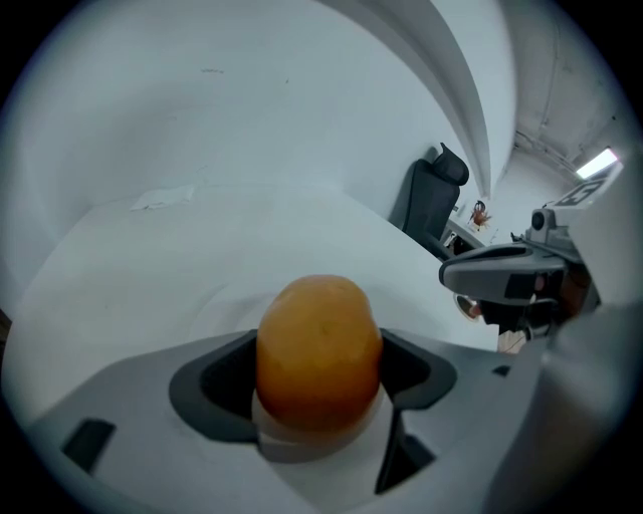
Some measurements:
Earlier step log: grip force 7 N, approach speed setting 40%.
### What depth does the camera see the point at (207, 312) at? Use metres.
0.113 m

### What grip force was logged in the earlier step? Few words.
7 N

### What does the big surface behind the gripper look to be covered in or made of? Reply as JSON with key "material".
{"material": "can't tell for sure, looks like a smooth white material"}

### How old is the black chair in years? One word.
Unknown

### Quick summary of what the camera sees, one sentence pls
A gripper holds a rounded orange object over a white surface, with a black chair and another robot gripper off to the right.

